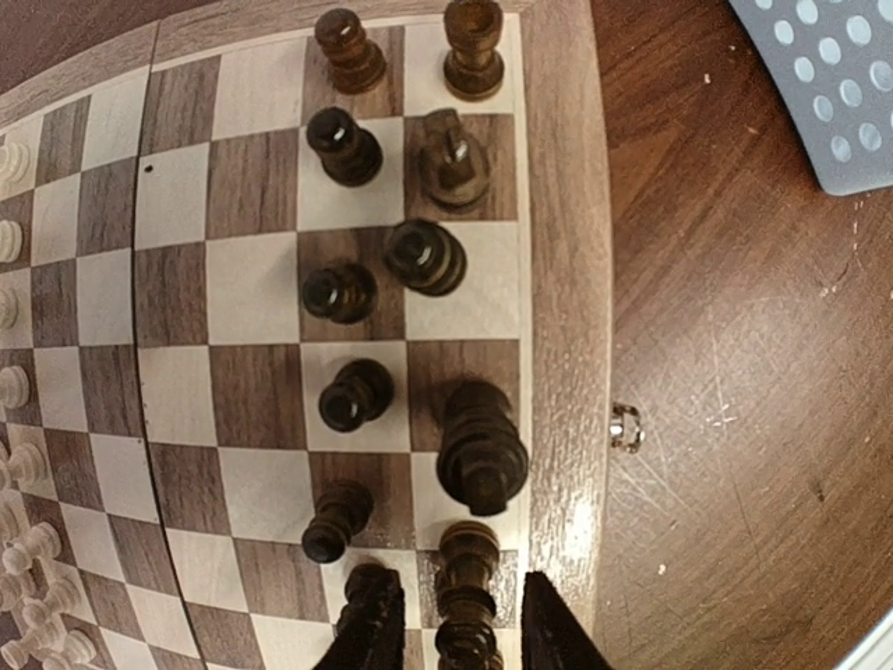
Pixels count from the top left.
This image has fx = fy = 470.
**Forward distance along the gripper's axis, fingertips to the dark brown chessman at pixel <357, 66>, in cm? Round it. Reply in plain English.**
Along the gripper's pointing direction, the dark brown chessman at pixel <357, 66> lies ahead of the fingertips by 6 cm.

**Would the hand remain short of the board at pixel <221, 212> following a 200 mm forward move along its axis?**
No.

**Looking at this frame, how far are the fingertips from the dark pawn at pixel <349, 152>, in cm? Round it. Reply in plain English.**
From the fingertips, the distance to the dark pawn at pixel <349, 152> comes to 10 cm.

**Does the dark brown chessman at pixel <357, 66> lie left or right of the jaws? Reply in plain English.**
To center on the dark brown chessman at pixel <357, 66>, the arm must translate left.

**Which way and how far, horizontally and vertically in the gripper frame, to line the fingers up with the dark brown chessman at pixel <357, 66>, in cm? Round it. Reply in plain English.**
The sideways and vertical offset from the gripper's axis to the dark brown chessman at pixel <357, 66> is 3 cm left and 11 cm up.

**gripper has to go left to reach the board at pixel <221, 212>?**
Yes.

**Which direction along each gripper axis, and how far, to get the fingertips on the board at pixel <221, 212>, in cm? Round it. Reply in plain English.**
Measured from the fingertips in the gripper's frame, the board at pixel <221, 212> lies 7 cm left, 7 cm up and 6 cm forward.

